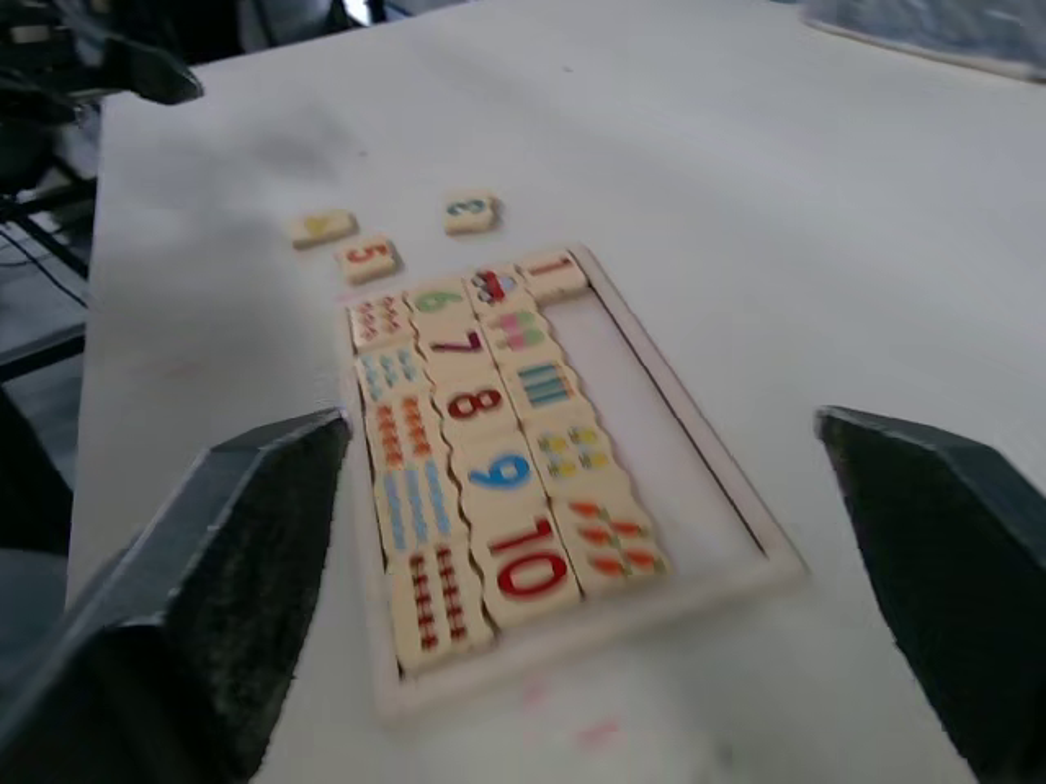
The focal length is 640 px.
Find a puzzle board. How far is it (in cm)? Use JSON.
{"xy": [553, 507], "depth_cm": 20.8}
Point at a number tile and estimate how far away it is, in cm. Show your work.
Position in the image: (442, 624)
Edges: (392, 617), (481, 594)
Apparent span = √((481 − 392)² + (617 − 594)²) = 92 px
Actual span ≈ 2.7 cm
Distance = focal length × actual span ÷ apparent span = 640 × 2.7 ÷ 92 = 18.8 cm
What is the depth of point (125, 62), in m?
0.354
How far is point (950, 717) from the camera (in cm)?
7.1
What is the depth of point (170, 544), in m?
0.061
